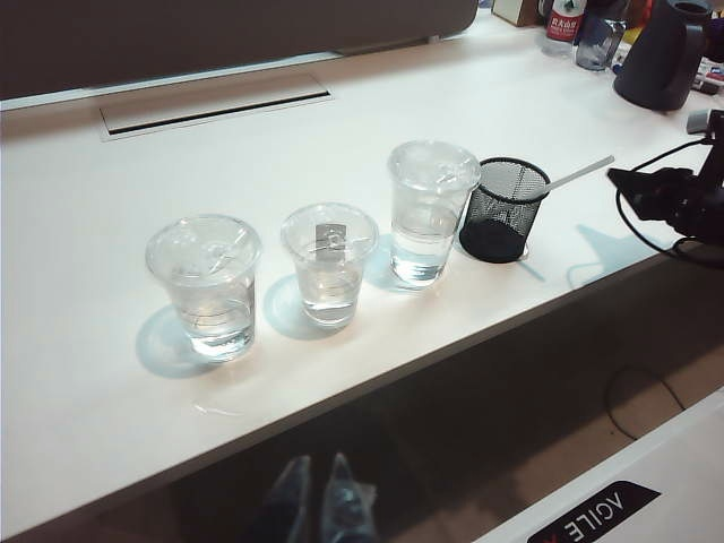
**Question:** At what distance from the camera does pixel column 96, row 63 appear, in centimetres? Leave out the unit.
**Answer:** 83.9

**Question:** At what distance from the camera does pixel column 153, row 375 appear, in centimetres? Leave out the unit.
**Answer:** 49.5

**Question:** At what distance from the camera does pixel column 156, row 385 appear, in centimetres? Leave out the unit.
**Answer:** 48.8

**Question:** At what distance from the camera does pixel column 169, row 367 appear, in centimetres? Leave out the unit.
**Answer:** 50.3

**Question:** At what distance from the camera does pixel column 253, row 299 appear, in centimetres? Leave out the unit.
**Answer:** 49.1

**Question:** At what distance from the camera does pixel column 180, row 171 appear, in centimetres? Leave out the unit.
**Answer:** 73.7

